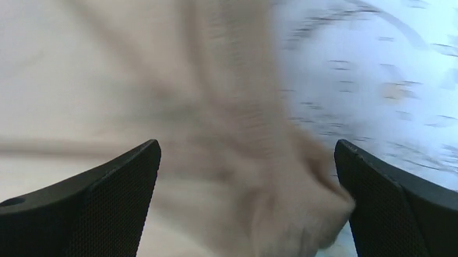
* **forward gripper travel left to the tan cloth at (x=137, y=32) (cm):** 5
